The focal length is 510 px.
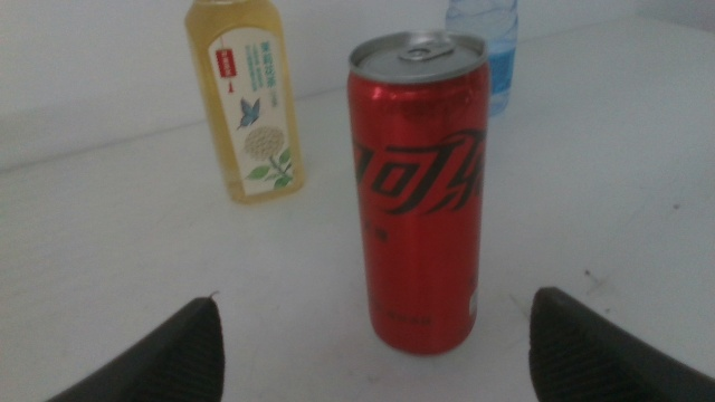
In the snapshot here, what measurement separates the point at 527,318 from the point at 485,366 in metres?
0.042

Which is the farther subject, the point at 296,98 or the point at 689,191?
the point at 296,98

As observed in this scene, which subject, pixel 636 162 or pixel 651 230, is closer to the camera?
pixel 651 230

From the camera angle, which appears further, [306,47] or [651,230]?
[306,47]

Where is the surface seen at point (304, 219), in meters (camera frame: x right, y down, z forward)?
(-0.039, 0.013, 0.371)

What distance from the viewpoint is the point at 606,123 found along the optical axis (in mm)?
468

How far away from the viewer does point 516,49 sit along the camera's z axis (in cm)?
65.4

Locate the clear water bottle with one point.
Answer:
[502,69]

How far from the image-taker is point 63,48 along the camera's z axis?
0.442 metres

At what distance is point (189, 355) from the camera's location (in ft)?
0.328

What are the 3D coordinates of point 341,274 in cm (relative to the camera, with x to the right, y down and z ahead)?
(-1.0, 4.6, 31.8)

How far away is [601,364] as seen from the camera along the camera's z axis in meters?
0.087

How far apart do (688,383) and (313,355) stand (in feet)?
0.697

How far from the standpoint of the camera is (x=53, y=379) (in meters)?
0.265

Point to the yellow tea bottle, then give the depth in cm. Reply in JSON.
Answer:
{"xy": [247, 101], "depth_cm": 34.2}

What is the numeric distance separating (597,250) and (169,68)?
40.6 centimetres

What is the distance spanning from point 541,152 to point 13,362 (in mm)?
398

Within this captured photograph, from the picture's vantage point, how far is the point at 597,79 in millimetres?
555

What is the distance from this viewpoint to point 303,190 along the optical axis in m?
0.406
